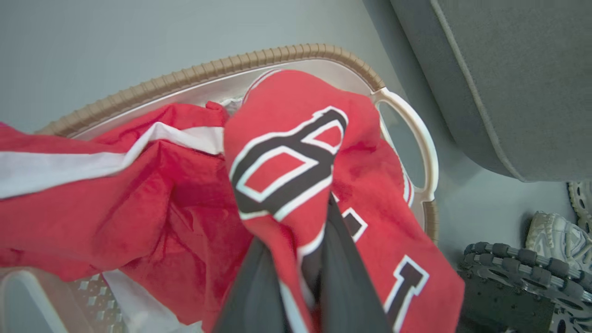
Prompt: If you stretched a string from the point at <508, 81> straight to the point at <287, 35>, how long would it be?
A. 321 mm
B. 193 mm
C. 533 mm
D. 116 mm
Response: A

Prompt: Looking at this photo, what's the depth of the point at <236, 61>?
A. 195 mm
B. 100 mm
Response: A

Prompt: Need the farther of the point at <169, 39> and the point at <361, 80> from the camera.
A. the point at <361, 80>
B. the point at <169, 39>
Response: B

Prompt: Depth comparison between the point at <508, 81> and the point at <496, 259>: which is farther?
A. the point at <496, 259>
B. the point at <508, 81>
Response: A

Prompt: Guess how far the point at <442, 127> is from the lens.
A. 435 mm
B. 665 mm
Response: A

